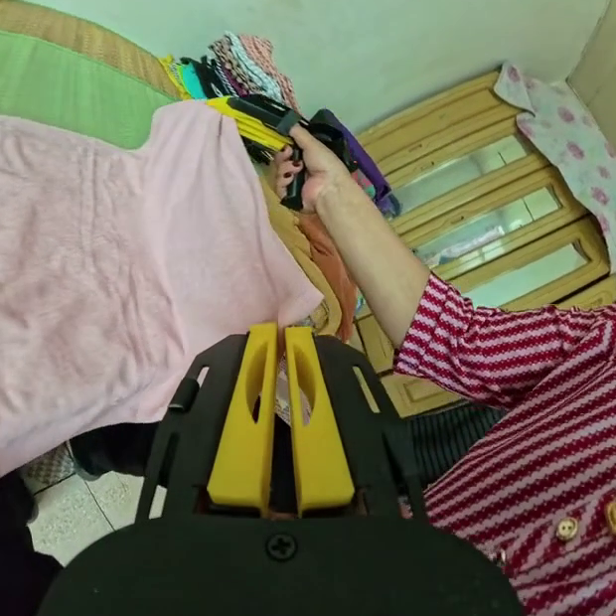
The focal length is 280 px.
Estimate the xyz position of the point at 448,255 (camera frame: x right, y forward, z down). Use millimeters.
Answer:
(867, 1611, -332)

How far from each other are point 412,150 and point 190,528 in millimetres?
1960

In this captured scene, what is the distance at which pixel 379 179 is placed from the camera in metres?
1.376

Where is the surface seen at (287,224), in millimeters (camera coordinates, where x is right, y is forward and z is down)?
(-64, 906, -278)

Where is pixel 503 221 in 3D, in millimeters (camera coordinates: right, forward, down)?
(1204, 1466, -555)

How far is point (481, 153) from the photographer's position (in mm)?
1457

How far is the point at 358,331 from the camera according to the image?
73.77 inches

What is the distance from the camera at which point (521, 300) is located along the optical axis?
4.617ft

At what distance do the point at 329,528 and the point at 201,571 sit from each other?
28 mm

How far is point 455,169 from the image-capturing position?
1536 mm

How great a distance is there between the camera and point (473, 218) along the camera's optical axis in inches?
59.07

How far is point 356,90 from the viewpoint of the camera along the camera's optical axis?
129.3 centimetres

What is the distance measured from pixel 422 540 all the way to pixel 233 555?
3.9 cm

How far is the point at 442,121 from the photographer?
57.67 inches

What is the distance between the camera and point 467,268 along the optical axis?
1.560 m

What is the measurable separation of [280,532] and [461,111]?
2.136 meters
